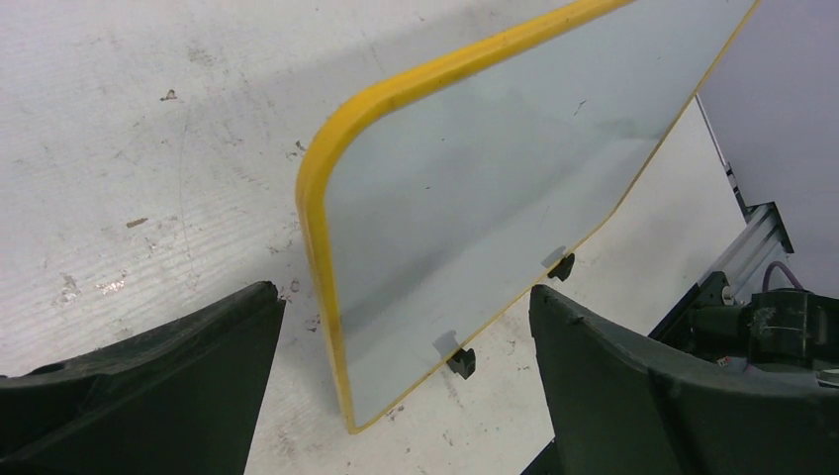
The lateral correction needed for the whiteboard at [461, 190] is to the right.
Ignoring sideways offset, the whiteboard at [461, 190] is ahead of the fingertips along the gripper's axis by 38 mm.
